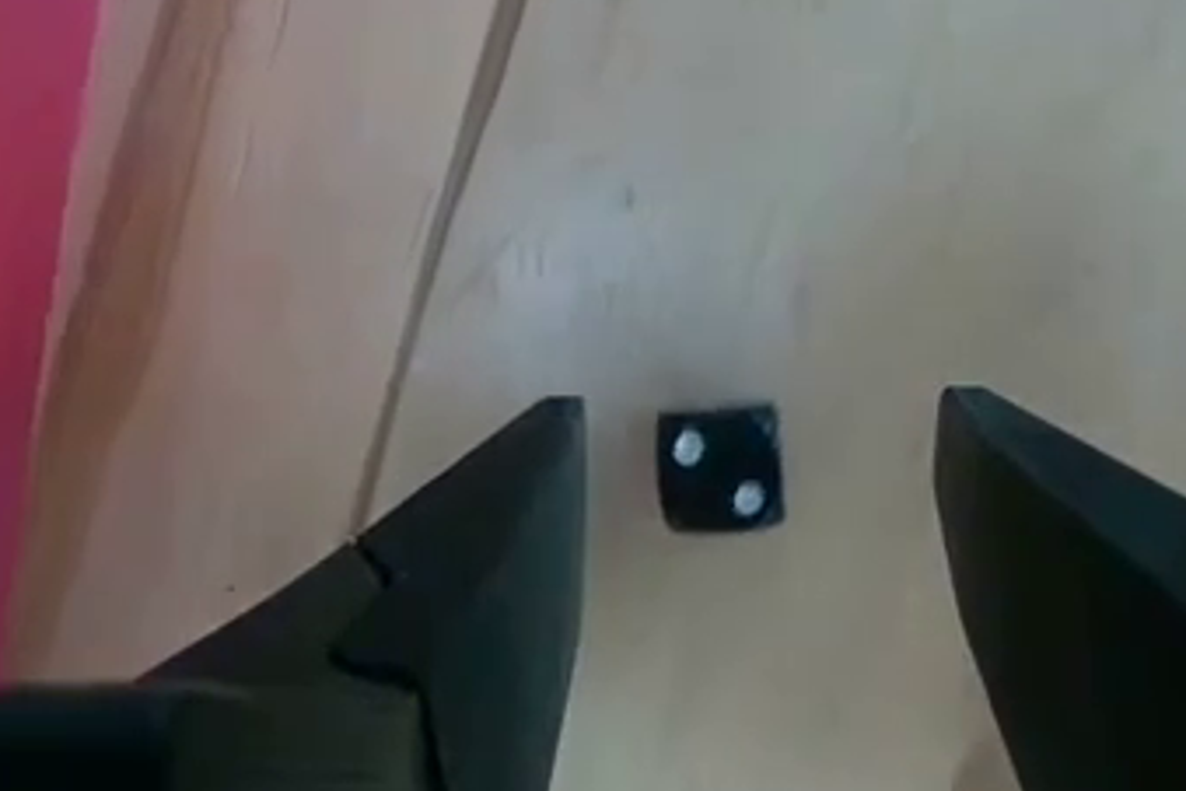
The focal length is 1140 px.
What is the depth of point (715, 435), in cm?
12.6
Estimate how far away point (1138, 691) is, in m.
0.069
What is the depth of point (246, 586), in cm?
14.2
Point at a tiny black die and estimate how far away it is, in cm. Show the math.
Position in the image: (718, 470)
Edge pixels: (660, 475), (782, 465)
Span in the image = sqrt((782 - 660)**2 + (475 - 465)**2) = 122 px
Actual span ~ 1.3 cm
Distance = focal length * actual span / span in the image = 1140 * 1.3 / 122 = 12.1 cm
